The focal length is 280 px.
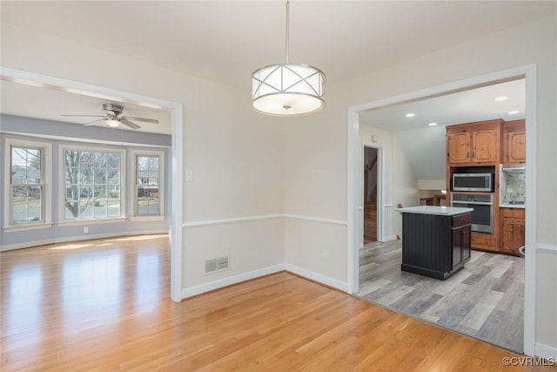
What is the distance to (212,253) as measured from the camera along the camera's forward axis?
133 inches

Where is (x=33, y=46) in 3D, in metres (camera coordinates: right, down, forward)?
(-1.97, -1.12, 2.25)

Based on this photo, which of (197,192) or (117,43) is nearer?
(117,43)

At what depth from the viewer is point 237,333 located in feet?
7.93

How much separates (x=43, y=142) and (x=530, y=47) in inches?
300

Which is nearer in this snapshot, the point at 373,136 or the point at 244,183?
the point at 244,183

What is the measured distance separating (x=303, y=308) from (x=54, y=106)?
493 cm

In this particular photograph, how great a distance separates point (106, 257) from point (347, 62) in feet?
16.2

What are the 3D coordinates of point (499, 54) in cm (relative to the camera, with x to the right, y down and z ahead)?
(177, -106, 224)

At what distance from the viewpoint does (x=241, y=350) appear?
7.11 feet

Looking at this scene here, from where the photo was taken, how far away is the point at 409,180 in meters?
6.98

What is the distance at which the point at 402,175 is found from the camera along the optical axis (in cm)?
673

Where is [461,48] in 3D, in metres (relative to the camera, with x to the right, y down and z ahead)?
(1.59, -1.20, 2.43)

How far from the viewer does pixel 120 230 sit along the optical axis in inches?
268

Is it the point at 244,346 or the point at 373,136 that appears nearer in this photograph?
the point at 244,346

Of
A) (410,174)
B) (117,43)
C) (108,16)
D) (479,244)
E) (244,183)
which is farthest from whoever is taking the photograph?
(410,174)

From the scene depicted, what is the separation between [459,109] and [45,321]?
234 inches

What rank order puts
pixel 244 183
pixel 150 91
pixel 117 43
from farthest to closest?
pixel 244 183 > pixel 150 91 > pixel 117 43

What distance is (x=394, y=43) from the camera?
242 centimetres

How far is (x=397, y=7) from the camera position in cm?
192

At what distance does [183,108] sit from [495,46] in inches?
116

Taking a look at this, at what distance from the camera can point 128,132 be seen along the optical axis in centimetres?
643

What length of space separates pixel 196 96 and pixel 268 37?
1.28 meters
